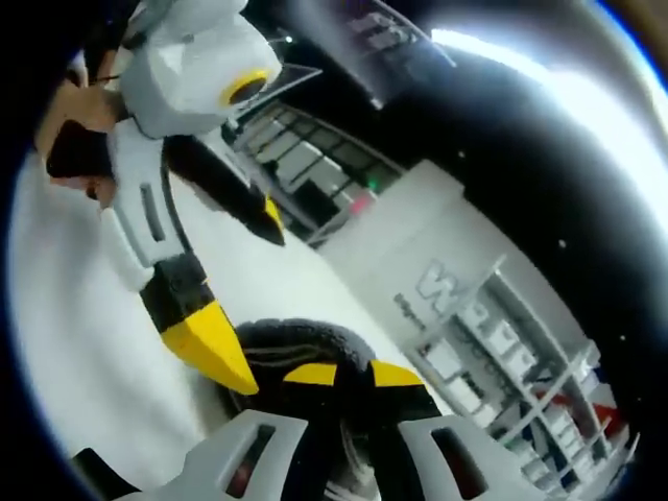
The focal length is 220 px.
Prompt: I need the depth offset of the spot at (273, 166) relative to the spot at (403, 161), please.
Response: About -105 cm

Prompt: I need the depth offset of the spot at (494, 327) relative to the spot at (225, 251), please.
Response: About 140 cm

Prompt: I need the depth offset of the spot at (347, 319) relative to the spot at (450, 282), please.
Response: About -188 cm

